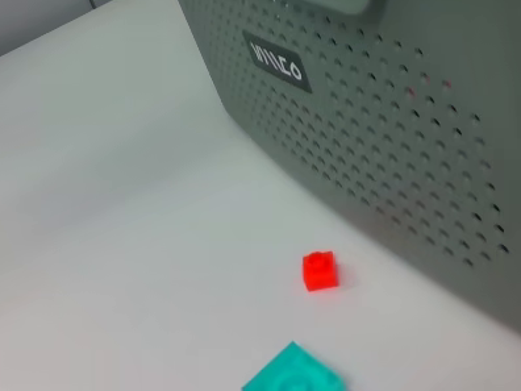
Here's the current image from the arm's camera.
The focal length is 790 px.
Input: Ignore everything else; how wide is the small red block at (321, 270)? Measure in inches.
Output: 0.7
